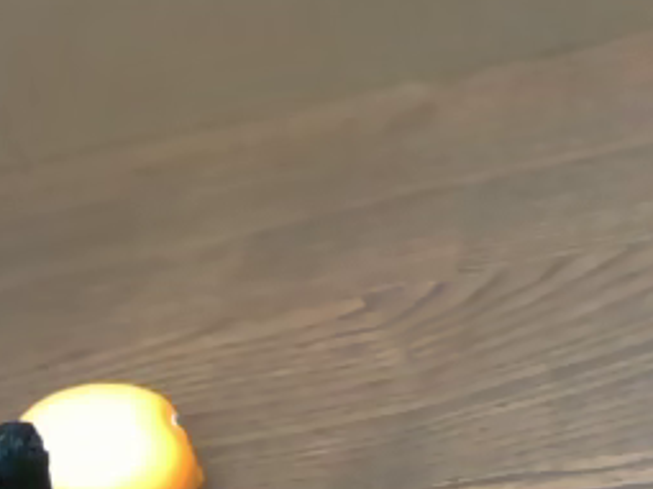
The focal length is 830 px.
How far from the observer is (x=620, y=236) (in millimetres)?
385

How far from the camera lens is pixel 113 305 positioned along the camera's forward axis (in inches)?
18.83

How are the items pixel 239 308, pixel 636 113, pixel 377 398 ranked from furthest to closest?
pixel 636 113, pixel 239 308, pixel 377 398

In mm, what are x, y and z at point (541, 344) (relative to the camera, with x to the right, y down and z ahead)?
(91, 42, 345)

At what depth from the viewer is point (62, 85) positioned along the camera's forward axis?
2.120 feet

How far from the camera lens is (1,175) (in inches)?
27.07

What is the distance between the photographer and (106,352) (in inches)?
17.54

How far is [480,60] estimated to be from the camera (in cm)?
58.9

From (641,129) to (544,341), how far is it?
0.179m

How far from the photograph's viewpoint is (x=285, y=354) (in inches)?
15.60

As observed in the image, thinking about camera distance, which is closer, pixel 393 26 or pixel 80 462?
pixel 80 462

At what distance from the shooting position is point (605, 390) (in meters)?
0.314

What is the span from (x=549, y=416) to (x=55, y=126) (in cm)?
48.3

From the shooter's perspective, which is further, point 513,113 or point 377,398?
point 513,113

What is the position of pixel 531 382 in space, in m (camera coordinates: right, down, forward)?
(0.083, 0.056, 0.331)

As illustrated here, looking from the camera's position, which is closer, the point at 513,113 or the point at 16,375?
the point at 16,375

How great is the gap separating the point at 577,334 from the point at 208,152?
34.0 centimetres

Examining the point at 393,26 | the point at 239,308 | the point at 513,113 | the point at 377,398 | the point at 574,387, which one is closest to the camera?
the point at 574,387

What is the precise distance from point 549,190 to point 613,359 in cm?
13.4

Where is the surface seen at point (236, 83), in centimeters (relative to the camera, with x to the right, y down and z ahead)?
(-6.4, -12.0, 62.6)

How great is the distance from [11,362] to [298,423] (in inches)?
7.25

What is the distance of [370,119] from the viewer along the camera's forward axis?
574 millimetres
